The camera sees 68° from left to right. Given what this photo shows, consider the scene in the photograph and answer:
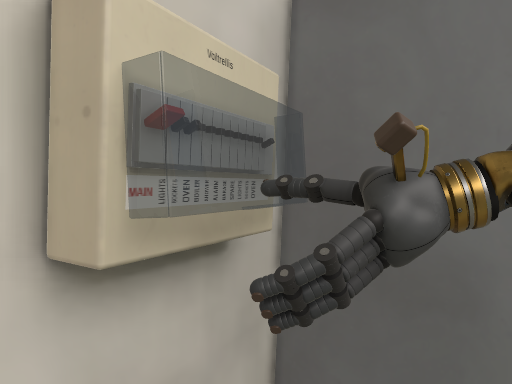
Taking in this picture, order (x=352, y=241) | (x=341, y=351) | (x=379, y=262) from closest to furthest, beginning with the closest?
(x=352, y=241) < (x=379, y=262) < (x=341, y=351)

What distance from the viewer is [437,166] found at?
32.3cm

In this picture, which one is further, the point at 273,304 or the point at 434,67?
the point at 434,67

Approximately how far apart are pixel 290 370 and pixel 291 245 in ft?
0.848

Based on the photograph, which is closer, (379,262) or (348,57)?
(379,262)

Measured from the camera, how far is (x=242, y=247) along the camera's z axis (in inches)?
26.14

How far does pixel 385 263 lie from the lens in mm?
323

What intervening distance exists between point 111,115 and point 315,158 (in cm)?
50.3

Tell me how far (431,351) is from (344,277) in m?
0.478

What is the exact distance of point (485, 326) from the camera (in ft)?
2.038

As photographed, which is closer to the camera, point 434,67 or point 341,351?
point 434,67

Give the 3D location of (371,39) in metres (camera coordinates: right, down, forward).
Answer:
(0.212, -0.279, 0.701)

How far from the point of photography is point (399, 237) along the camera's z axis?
29.5 centimetres

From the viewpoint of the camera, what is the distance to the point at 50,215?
1.117 feet

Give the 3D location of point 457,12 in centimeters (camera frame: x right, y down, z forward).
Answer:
(33.4, -29.7, 63.4)

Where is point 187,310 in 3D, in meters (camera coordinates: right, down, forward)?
(-0.096, 0.167, 0.539)

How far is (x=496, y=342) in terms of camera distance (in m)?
0.614

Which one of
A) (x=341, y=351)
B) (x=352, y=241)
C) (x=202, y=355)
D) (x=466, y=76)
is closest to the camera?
(x=352, y=241)

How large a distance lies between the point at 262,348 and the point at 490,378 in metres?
0.391

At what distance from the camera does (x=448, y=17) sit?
0.640 m

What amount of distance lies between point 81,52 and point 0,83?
2.69 inches

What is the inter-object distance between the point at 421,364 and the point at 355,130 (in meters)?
0.432

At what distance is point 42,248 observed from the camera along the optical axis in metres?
0.348
